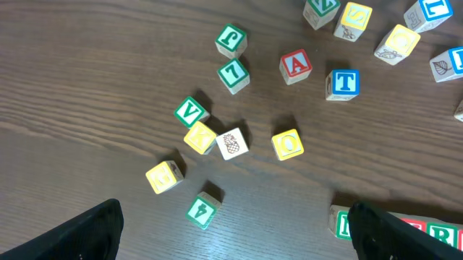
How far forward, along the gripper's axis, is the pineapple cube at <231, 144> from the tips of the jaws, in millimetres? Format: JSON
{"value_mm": 172}
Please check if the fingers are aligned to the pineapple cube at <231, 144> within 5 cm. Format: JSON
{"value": false}
